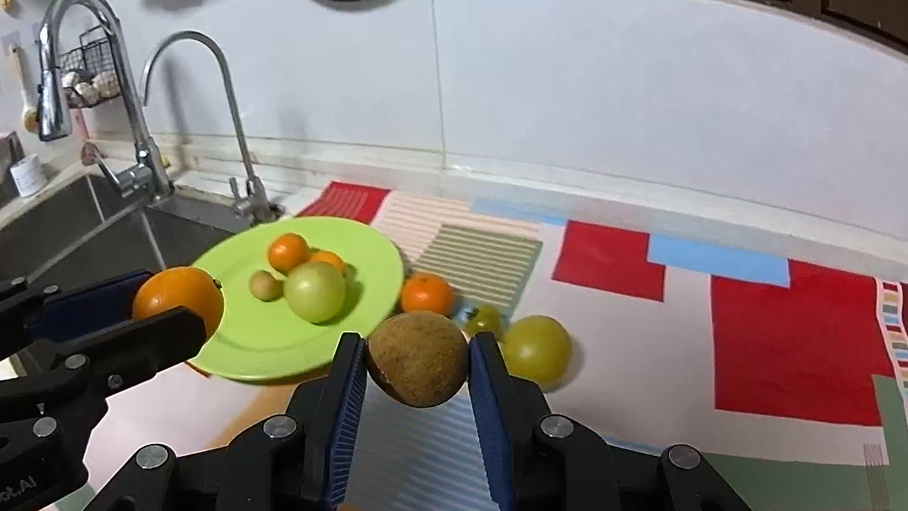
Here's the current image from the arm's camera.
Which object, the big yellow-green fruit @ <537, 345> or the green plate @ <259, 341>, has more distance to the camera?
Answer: The green plate.
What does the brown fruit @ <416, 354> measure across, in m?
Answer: Around 0.027m.
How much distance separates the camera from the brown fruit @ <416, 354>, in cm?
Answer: Around 10.8cm.
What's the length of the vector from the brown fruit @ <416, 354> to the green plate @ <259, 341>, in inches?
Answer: Around 10.3in.
